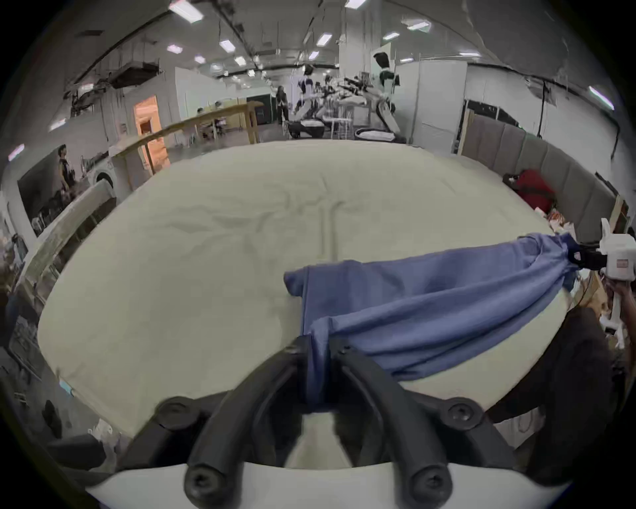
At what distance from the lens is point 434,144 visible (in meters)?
2.297

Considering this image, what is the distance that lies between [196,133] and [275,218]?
6999mm

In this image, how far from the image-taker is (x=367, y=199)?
0.350 metres

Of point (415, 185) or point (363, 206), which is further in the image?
point (415, 185)

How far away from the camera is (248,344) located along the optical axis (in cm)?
15.1

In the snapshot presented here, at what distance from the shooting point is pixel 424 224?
0.289 meters

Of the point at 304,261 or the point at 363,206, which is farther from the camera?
the point at 363,206

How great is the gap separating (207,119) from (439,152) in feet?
6.133

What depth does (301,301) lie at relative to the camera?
0.185m

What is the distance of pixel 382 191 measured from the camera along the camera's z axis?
1.250 feet

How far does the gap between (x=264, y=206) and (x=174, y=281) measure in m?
0.203

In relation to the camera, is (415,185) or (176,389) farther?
(415,185)

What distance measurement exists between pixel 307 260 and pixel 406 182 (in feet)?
1.232

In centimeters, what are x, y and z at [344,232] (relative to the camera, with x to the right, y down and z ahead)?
(3.8, -3.2, 26.9)

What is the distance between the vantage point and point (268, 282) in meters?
0.204

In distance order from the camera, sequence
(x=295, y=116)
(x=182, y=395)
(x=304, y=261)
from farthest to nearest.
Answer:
1. (x=295, y=116)
2. (x=304, y=261)
3. (x=182, y=395)

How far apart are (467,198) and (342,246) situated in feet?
1.413

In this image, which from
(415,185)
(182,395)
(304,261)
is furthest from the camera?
(415,185)

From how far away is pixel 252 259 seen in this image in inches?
9.05

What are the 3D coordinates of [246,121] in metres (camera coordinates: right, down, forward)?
(-0.642, -1.195, 1.325)

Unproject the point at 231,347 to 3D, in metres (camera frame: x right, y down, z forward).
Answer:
(-0.080, 0.085, 0.148)

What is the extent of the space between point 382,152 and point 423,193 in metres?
0.416

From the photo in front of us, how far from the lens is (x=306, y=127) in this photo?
9.901 feet
